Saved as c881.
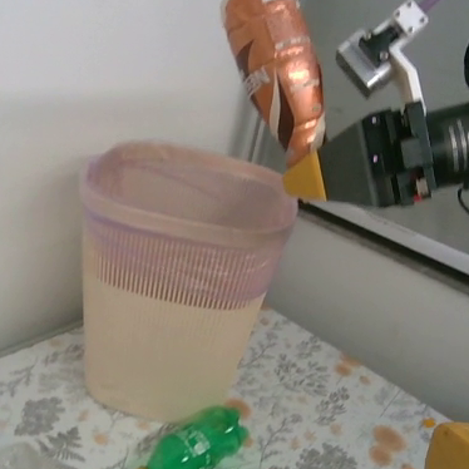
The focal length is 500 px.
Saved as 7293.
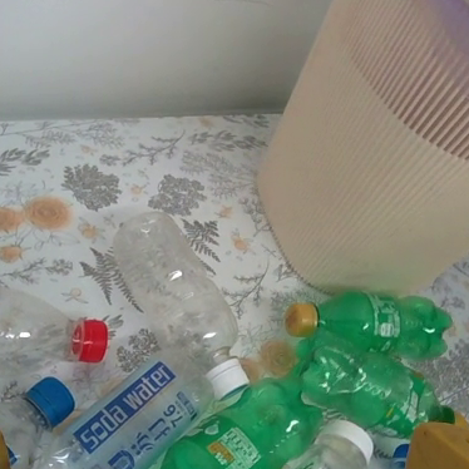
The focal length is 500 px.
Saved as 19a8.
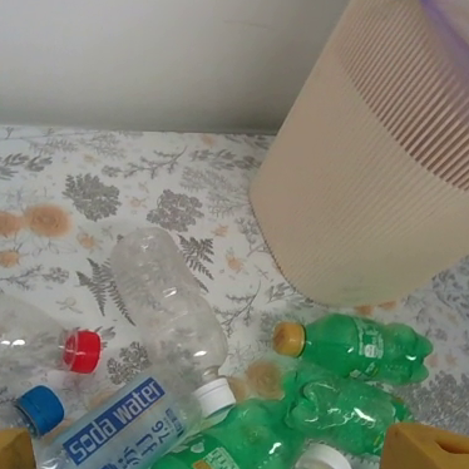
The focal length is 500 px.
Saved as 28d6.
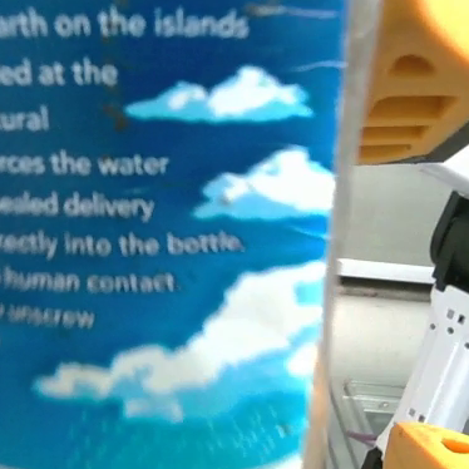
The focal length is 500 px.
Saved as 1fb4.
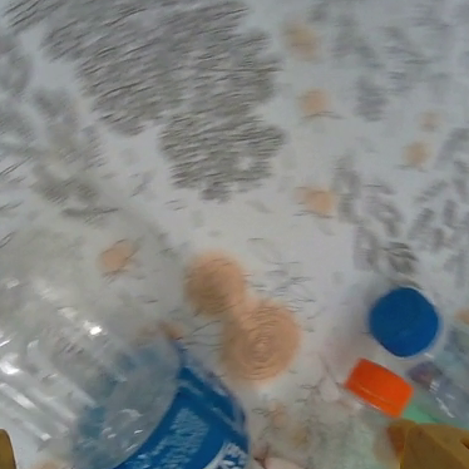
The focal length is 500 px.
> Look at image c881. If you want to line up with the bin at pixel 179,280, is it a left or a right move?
The bin at pixel 179,280? left.
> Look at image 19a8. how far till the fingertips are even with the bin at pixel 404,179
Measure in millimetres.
311 mm from the fingertips.
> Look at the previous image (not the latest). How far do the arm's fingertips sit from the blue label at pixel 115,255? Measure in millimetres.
60 mm.
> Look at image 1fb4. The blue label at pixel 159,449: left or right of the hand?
The blue label at pixel 159,449? left.
